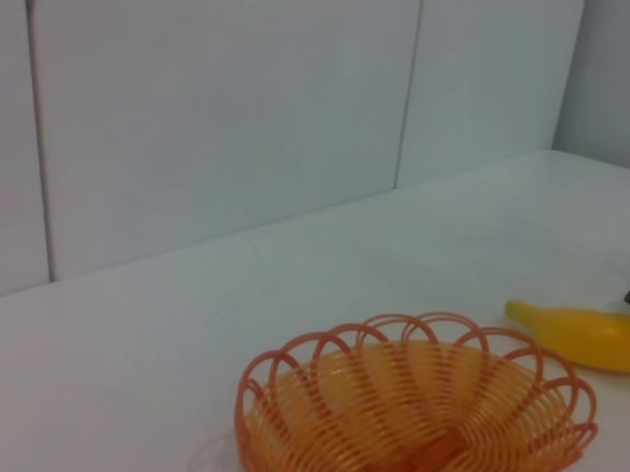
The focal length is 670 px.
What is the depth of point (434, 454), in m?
0.32
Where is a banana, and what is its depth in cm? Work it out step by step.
Position in the image: (601, 338)
Endpoints: (583, 365), (589, 310)
Span in the image = sqrt((589 - 583)^2 + (365 - 310)^2) = 55 px
Actual span: about 3.5 cm
Distance = focal length * actual span / span in the image = 670 * 3.5 / 55 = 42.6 cm
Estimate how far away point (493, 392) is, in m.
0.34
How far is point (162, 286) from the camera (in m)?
0.47
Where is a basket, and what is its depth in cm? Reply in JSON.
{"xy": [415, 435], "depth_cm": 32.5}
